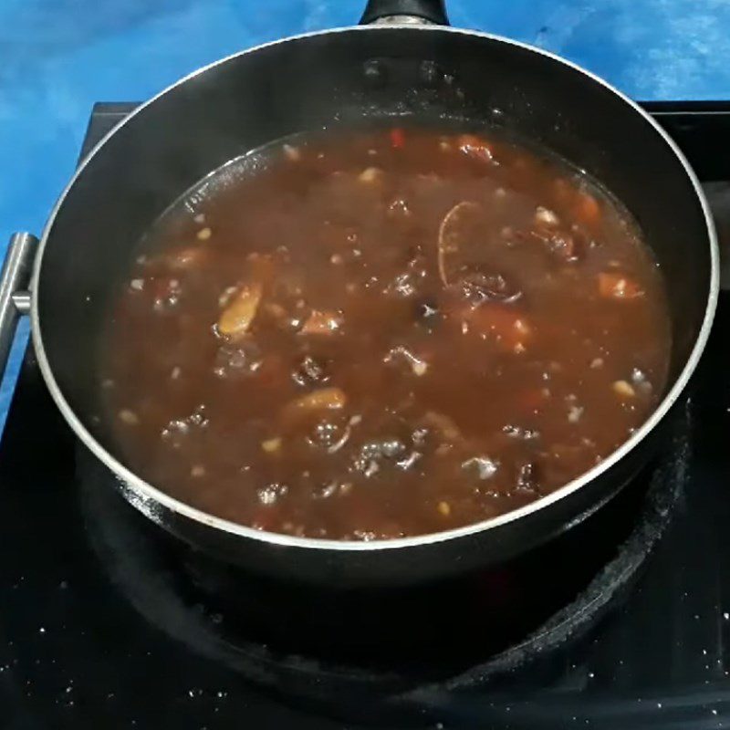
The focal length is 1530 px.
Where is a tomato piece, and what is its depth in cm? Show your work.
Position in the image: (501, 325)
Edge pixels: (470, 311), (529, 338)
Span in pixels = √((529 - 470)² + (338 - 311)²) = 65 px
Real span ≈ 3.0 cm
Distance = focal length · real span / span in pixels = 1530 · 3.0 / 65 = 70.6 cm
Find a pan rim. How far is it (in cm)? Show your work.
Position in the image: (161, 501)
Edge pixels: (63, 408), (714, 260)
Span in pixels = √((714 - 63)² + (408 - 260)²) = 668 px
Real span ≈ 26.4 cm
Distance = focal length · real span / span in pixels = 1530 · 26.4 / 668 = 60.5 cm
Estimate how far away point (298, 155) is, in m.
0.820
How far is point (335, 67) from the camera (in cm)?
81.3
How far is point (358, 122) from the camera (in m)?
0.836
